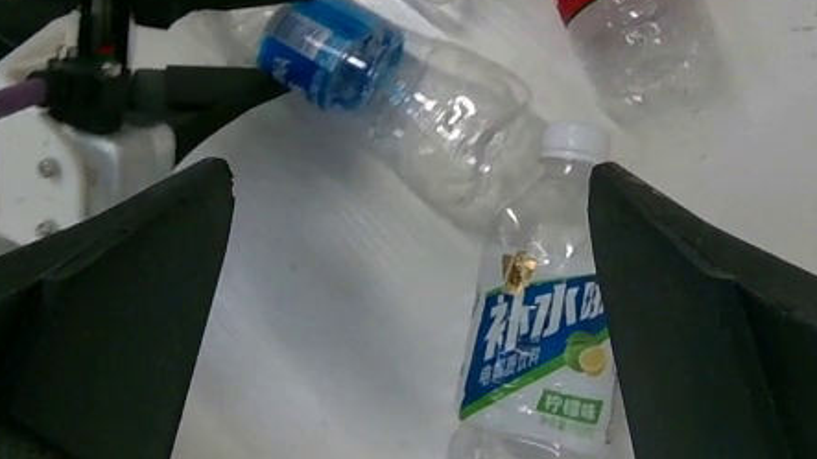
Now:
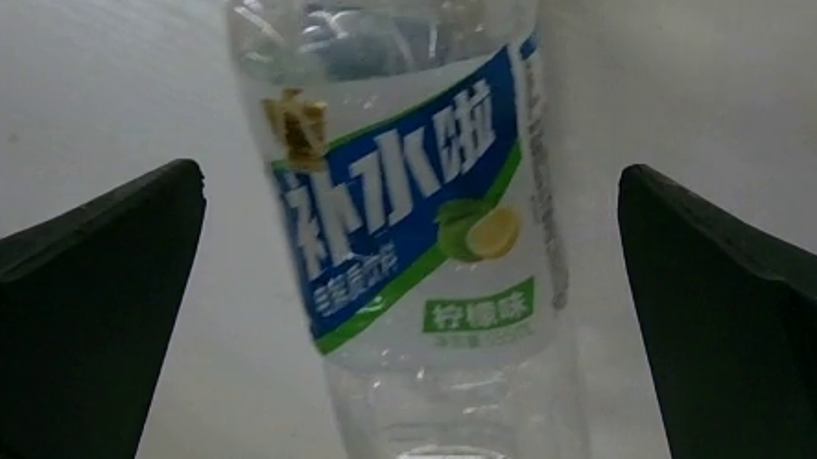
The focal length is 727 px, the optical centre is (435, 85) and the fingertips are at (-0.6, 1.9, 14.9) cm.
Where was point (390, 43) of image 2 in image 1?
[574, 241]
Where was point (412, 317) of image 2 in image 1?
[533, 397]
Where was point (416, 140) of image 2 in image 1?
[573, 293]
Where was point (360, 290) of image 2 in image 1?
[510, 371]
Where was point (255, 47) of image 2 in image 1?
[505, 232]
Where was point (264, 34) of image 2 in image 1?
[513, 224]
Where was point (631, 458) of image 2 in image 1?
out of view
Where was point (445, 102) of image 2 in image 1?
[592, 279]
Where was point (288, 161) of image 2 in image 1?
[504, 287]
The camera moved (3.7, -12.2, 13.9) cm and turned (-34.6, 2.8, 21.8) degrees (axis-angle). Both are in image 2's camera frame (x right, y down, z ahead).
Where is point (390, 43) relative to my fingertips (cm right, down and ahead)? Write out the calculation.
In image 1: (574, 241)
Lens distortion: small
Corrected for the turn = (574, 241) rotated by (34.6, -2.8, -21.8) degrees = (509, -267)
Parallax in y = -267 - 43 = -310 px
Pixels from centre = -267 - 85 = -352 px
Depth = (focal length · move down - pixels from centre · move ahead) / parallax = (727 · (-12.2) - (-352) · 13.9) / (-310) = (-8869.4 - (-4892.8)) / (-310) = -3976.6 / (-310) = 12.8 cm
Right of the camera = (x - centre x) · depth / focal length = (390 - 435) · 12.8 / 727 = -0.8 cm
Down from the camera = (y - centre y) · depth / focal length = (43 - 85) · 12.8 / 727 = -0.7 cm
From the fingertips = (right, down, depth) - fingertips = (-0.8, -0.7, 12.8) - (-0.6, 1.9, 14.9) = (-0.2, -2.6, -2.1) cm
Is that point where the fingertips would close? no
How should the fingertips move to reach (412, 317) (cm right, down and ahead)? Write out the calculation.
In image 1: (533, 397)
Lens distortion: small
Corrected for the turn = (533, 397) rotated by (34.6, -2.8, -21.8) degrees = (513, -100)
Parallax in y = -100 - 317 = -417 px
Pixels from centre = -100 - 85 = -185 px
Depth = (focal length · move down - pixels from centre · move ahead) / parallax = (727 · (-12.2) - (-185) · 13.9) / (-417) = (-8869.4 - (-2571.5)) / (-417) = -6297.9 / (-417) = 15.1 cm
Right of the camera = (x - centre x) · depth / focal length = (412 - 435) · 15.1 / 727 = -0.5 cm
Down from the camera = (y - centre y) · depth / focal length = (317 - 85) · 15.1 / 727 = 4.8 cm
From the fingertips = (right, down, depth) - fingertips = (-0.5, 4.8, 15.1) - (-0.6, 1.9, 14.9) = (0.1, 2.9, 0.2) cm
Is that point where the fingertips would close? no
